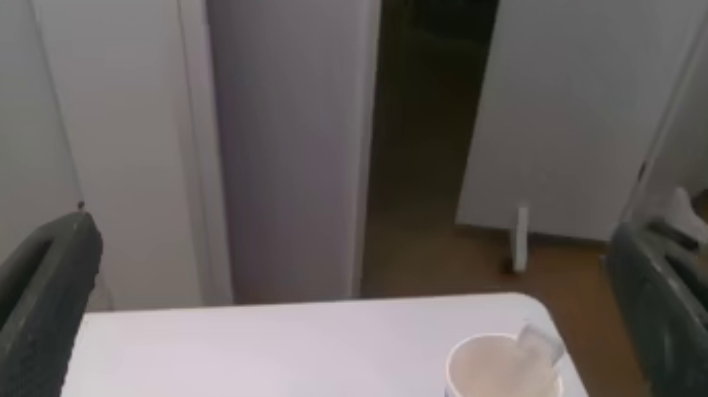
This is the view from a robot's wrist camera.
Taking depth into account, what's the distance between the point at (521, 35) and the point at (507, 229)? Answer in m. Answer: 0.507 metres
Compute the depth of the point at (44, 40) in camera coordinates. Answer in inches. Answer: 44.0 inches
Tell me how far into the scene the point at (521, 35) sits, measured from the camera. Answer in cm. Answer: 143.3 centimetres
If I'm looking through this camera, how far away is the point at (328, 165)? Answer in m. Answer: 1.227 metres
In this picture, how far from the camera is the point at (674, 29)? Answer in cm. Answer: 140.5 centimetres
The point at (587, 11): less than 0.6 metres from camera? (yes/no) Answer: No
